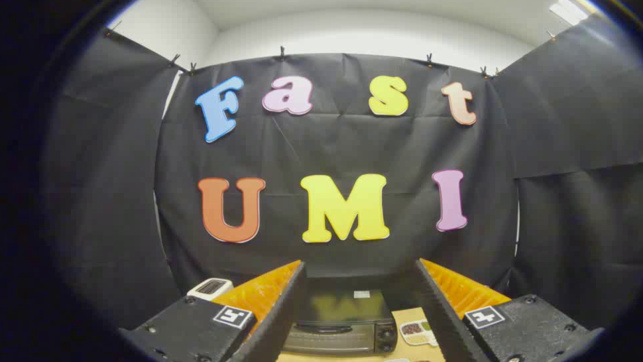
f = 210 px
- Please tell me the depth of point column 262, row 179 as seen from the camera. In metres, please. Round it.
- 0.86 metres
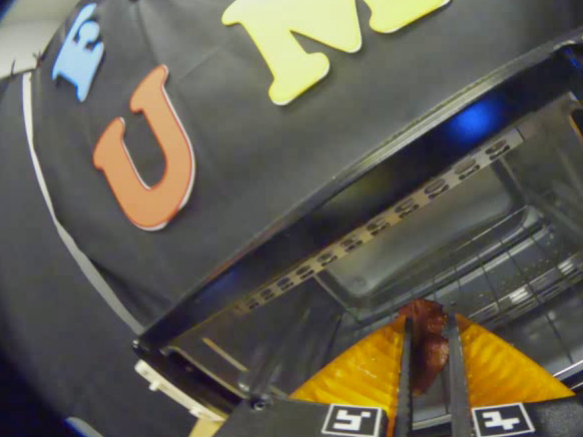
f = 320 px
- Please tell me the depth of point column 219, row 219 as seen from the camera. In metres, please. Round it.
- 0.60 metres
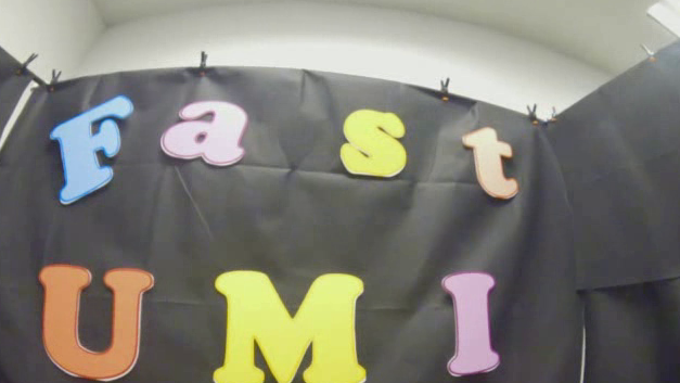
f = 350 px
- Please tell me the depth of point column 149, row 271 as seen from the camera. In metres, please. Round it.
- 0.70 metres
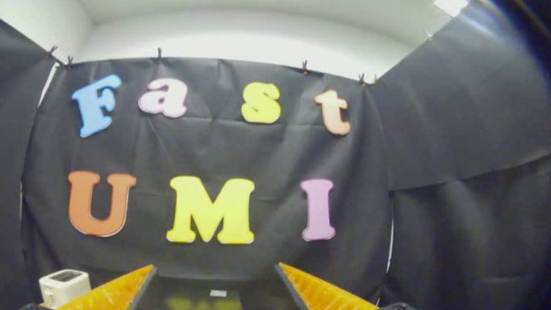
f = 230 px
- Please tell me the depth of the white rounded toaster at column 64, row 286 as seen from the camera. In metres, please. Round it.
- 0.38 metres
